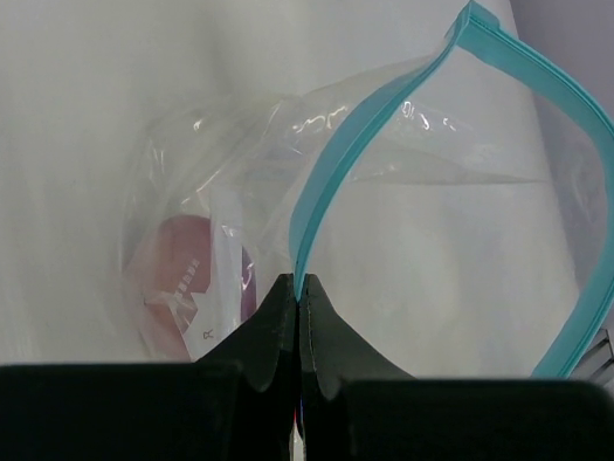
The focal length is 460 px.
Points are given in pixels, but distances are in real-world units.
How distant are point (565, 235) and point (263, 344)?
0.666 m

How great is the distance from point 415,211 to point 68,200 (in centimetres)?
30.5

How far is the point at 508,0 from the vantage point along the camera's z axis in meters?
0.653

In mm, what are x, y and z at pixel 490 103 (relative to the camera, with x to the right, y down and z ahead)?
(227, -157, 568)

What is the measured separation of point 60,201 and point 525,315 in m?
0.503

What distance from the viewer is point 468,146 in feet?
1.704

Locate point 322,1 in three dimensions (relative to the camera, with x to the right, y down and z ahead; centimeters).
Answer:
(1.3, -20.5, 40.7)

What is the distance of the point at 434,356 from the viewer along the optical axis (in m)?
0.427

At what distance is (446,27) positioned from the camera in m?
0.532

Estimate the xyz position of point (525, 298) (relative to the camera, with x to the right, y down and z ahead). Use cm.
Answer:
(25.9, 8.1, 54.6)

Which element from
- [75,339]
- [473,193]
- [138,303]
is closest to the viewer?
[75,339]

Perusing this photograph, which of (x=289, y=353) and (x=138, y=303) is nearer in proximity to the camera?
(x=289, y=353)

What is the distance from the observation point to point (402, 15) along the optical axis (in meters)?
0.481

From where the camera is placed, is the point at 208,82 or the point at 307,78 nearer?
the point at 208,82

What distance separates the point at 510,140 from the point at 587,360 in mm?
313

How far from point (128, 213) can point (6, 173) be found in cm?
6.6

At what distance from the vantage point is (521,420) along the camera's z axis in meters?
0.032

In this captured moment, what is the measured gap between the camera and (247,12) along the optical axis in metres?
0.351

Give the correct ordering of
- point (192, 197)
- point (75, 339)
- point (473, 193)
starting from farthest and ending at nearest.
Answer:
1. point (473, 193)
2. point (192, 197)
3. point (75, 339)

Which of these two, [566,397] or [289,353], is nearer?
[566,397]

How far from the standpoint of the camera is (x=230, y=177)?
31.4cm

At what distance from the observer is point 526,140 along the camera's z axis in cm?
61.6
